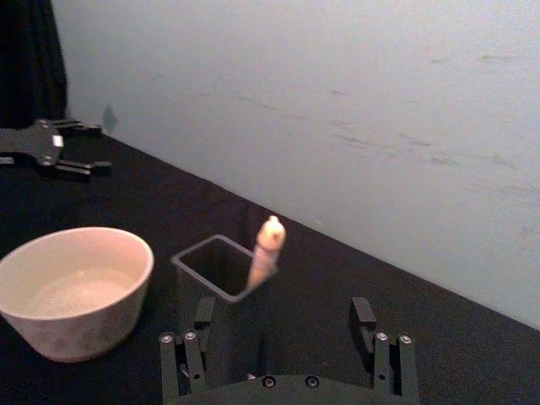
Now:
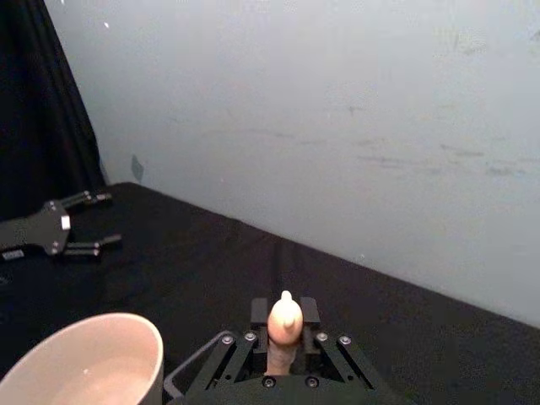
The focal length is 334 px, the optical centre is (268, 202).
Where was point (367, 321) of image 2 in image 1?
[319, 271]
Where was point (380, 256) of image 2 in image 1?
[334, 225]
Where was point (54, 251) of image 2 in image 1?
[46, 163]
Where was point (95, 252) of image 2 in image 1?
[87, 172]
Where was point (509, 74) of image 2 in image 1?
[459, 84]
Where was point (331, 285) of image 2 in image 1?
[290, 242]
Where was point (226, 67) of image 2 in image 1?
[226, 34]
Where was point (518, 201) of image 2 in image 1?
[449, 186]
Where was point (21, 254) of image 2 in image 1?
[11, 161]
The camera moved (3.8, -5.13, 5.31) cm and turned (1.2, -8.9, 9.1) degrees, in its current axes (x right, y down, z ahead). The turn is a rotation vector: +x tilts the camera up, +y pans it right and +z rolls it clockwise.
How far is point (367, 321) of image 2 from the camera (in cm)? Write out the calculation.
In image 1: (319, 271)
Lens distortion: small
With the camera's turn undone = (319, 271) rotated by (-1.2, 8.9, -9.1) degrees = (385, 268)
Shift in y = 268 - 321 = -53 px
Pixels from centre = 268 - 202 = 66 px
Depth = (focal length * move down - pixels from centre * move ahead) / shift = (334 * (-5.13) - 66 * 5.31) / (-53) = (-1713.42 - 350.46) / (-53) = -2063.88 / (-53) = 38.9 cm
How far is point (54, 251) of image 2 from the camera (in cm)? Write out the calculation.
In image 1: (46, 163)
Lens distortion: small
With the camera's turn undone = (46, 163) rotated by (-1.2, 8.9, -9.1) degrees = (112, 202)
Shift in x = 112 - 54 = 58 px
Pixels from centre = 112 - 268 = -156 px
Depth = (focal length * move right - pixels from centre * move ahead) / shift = (334 * 3.8 - (-156) * 5.31) / 58 = (1269.2 - (-828.36)) / 58 = 2097.56 / 58 = 36.2 cm
